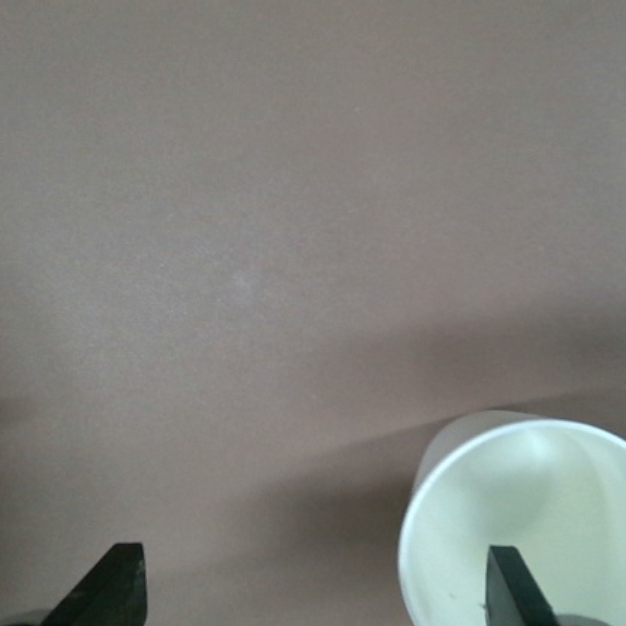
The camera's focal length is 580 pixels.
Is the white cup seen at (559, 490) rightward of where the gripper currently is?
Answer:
yes
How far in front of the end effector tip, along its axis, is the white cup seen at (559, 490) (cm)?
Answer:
6.4 cm
